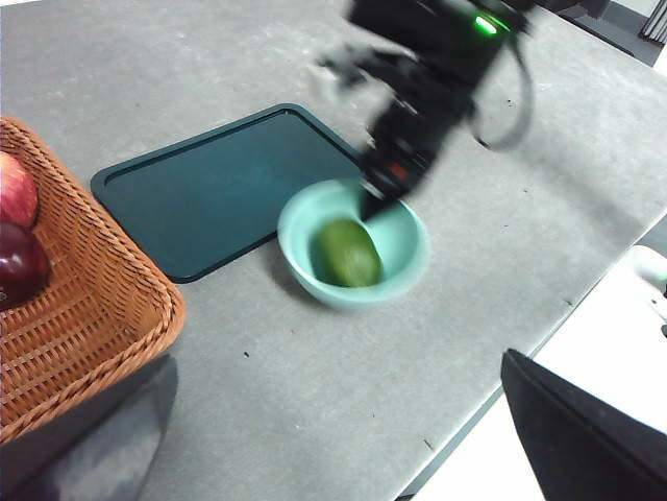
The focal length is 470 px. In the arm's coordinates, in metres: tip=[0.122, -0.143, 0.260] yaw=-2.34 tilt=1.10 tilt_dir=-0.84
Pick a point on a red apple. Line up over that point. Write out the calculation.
Red apple: at (11, 188)
Where the gripper would land: below the picture
Error right in the picture ≈ -0.236 m
Error up in the picture ≈ 0.225 m
Picture right, in the arm's axes = (cos(yaw), sin(yaw)) = (cos(-2.34), sin(-2.34)) = (-0.696, -0.718)
Picture up, in the arm's axes = (-sin(yaw), cos(yaw)) = (0.718, -0.696)
Move = error right * picture right + error up * picture up = -0.236 * (-0.696, -0.718) + 0.225 * (0.718, -0.696) = (0.326, 0.013) m
Target = tip + move = (0.122, -0.143) + (0.326, 0.013) = (0.448, -0.130) m
Distance to move = sqrt(0.326^2 + 0.013^2) = 0.326 m
Lined up before the move (within 0.02 m)? 0.326 >= 0.02, so no
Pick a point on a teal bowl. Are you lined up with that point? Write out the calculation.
Teal bowl: at (402, 273)
Where the gripper would land: below the picture
Error right in the picture ≈ 0.080 m
Error up in the picture ≈ 0.199 m
Picture right, in the arm's axes = (cos(yaw), sin(yaw)) = (cos(-2.34), sin(-2.34)) = (-0.696, -0.718)
Picture up, in the arm's axes = (-sin(yaw), cos(yaw)) = (0.718, -0.696)
Move = error right * picture right + error up * picture up = 0.080 * (-0.696, -0.718) + 0.199 * (0.718, -0.696) = (0.087, -0.196) m
Target = tip + move = (0.122, -0.143) + (0.087, -0.196) = (0.209, -0.339) m
Distance to move = sqrt(0.087^2 + (-0.196)^2) = 0.214 m
Lined up (within 0.02 m)? 0.214 >= 0.02, so no
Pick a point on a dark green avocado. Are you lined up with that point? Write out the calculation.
Dark green avocado: at (347, 254)
Where the gripper would land: below the picture
Error right in the picture ≈ 0.031 m
Error up in the picture ≈ 0.210 m
Picture right, in the arm's axes = (cos(yaw), sin(yaw)) = (cos(-2.34), sin(-2.34)) = (-0.696, -0.718)
Picture up, in the arm's axes = (-sin(yaw), cos(yaw)) = (0.718, -0.696)
Move = error right * picture right + error up * picture up = 0.031 * (-0.696, -0.718) + 0.210 * (0.718, -0.696) = (0.129, -0.168) m
Target = tip + move = (0.122, -0.143) + (0.129, -0.168) = (0.251, -0.311) m
Distance to move = sqrt(0.129^2 + (-0.168)^2) = 0.212 m
Lined up (within 0.02 m)? 0.212 >= 0.02, so no
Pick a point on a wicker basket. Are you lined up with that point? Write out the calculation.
Wicker basket: at (84, 302)
Where the gripper would land: below the picture
Error right in the picture ≈ -0.176 m
Error up in the picture ≈ 0.165 m
Picture right, in the arm's axes = (cos(yaw), sin(yaw)) = (cos(-2.34), sin(-2.34)) = (-0.696, -0.718)
Picture up, in the arm's axes = (-sin(yaw), cos(yaw)) = (0.718, -0.696)
Move = error right * picture right + error up * picture up = -0.176 * (-0.696, -0.718) + 0.165 * (0.718, -0.696) = (0.241, 0.012) m
Target = tip + move = (0.122, -0.143) + (0.241, 0.012) = (0.363, -0.131) m
Distance to move = sqrt(0.241^2 + 0.012^2) = 0.241 m
Lined up (within 0.02 m)? 0.241 >= 0.02, so no
